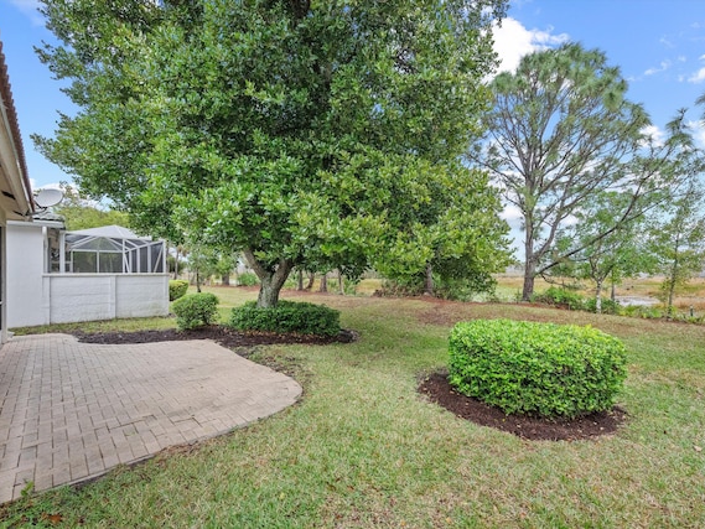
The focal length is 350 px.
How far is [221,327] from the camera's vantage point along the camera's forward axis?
8527 mm

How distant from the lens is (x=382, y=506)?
232 cm

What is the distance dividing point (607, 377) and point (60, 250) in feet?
43.7

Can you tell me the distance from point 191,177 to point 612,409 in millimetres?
6544

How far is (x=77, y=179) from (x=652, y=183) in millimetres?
16159

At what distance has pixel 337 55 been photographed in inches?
226

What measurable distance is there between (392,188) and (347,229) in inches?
48.3

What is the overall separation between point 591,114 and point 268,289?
12519 mm

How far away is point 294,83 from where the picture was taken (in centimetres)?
575

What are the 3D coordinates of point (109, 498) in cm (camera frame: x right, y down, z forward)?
(-164, 159, 242)

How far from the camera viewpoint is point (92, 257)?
11.1 meters

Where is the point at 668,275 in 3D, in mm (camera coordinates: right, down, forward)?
(10702, 378, 11266)

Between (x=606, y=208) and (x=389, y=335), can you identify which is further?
(x=606, y=208)

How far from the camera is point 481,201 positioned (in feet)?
18.7

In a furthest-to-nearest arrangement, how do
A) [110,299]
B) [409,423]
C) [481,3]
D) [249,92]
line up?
[110,299], [481,3], [249,92], [409,423]

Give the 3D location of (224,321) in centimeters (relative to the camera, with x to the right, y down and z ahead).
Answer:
(-362, 163, 1007)

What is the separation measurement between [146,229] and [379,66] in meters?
6.43

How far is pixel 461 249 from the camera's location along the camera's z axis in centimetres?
491

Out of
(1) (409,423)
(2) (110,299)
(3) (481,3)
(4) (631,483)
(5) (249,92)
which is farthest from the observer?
(2) (110,299)

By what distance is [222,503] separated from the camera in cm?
235

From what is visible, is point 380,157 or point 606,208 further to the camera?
point 606,208

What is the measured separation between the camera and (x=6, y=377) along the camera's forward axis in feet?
16.6

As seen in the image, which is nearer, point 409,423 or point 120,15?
point 409,423
